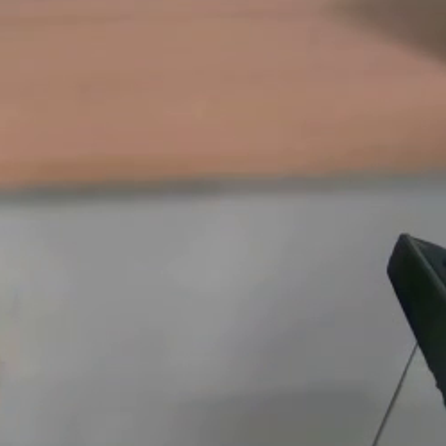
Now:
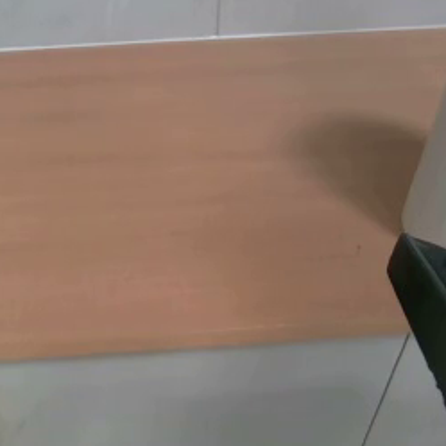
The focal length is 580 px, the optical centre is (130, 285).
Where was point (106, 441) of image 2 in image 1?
[119, 320]
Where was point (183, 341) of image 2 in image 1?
[217, 156]
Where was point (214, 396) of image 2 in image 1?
[251, 253]
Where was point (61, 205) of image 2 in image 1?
[72, 49]
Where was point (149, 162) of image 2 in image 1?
[174, 18]
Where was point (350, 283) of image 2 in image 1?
[421, 109]
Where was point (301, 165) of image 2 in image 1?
[351, 21]
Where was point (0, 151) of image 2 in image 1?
[5, 12]
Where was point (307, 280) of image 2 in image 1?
[368, 105]
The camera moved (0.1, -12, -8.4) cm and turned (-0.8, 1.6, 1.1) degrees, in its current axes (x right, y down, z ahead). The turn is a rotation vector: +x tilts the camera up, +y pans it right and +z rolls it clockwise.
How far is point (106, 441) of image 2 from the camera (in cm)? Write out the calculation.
Same point in image 1: (119, 320)
Lens distortion: small
Corrected for the turn = (119, 320) rotated by (0.8, -1.6, -1.1) degrees = (103, 312)
Parallax in y = 312 - 441 = -129 px
Pixels from centre = 312 - 285 = 27 px
Depth = (focal length * move down - pixels from centre * move ahead) / parallax = (580 * (-12) - 27 * (-8.4)) / (-129) = (-6960 - (-226.8)) / (-129) = -6733.2 / (-129) = 52.2 cm
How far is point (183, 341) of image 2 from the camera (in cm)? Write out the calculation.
Same point in image 1: (217, 156)
Lens distortion: small
Corrected for the turn = (217, 156) rotated by (0.8, -1.6, -1.1) degrees = (198, 146)
Parallax in y = 146 - 341 = -195 px
Pixels from centre = 146 - 285 = -139 px
Depth = (focal length * move down - pixels from centre * move ahead) / parallax = (580 * (-12) - (-139) * (-8.4)) / (-195) = (-6960 - 1167.6) / (-195) = -8127.6 / (-195) = 41.7 cm
